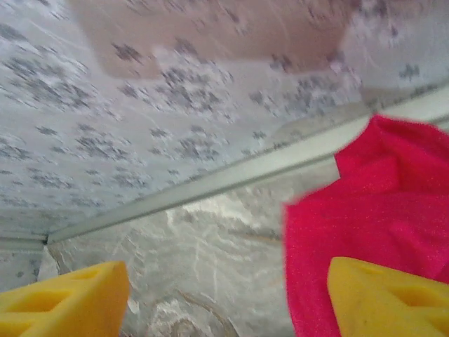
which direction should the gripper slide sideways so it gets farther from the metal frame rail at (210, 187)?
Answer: right
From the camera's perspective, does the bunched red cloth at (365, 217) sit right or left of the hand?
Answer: right
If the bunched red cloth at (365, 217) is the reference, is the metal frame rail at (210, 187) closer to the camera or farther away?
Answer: farther
